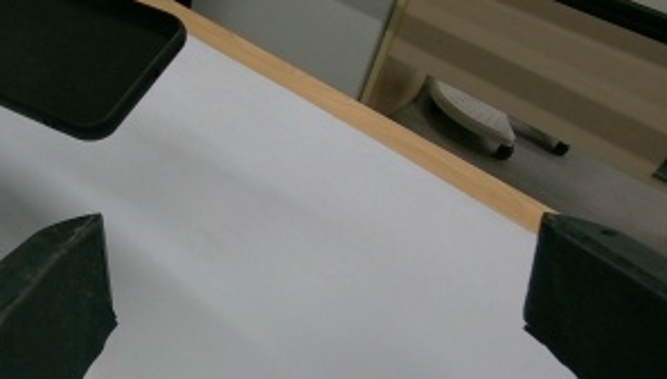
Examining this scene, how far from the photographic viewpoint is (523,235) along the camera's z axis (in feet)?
1.371

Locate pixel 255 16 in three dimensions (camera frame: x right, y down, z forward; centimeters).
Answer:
(-27.1, -59.4, 168.4)

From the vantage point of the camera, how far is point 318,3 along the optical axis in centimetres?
155.0

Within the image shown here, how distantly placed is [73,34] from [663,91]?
1360 mm

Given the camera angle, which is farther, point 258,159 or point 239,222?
point 258,159

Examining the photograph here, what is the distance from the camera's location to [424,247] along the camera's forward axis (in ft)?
1.211

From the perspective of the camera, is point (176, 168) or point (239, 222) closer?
point (239, 222)

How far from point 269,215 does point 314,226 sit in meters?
0.033

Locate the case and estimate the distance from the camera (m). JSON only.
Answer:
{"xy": [48, 37], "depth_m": 0.219}

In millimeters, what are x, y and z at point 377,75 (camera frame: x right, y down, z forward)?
(133, -356, 1575)

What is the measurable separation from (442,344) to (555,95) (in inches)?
48.37

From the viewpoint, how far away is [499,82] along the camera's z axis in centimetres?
142.3

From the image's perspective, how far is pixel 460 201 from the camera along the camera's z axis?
0.430 m

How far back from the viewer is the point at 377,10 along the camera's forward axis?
1.469 m

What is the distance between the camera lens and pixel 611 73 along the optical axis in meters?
1.277

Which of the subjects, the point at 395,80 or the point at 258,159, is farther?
the point at 395,80

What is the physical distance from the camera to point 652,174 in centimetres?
132.2

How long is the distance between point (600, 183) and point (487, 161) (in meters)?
0.465
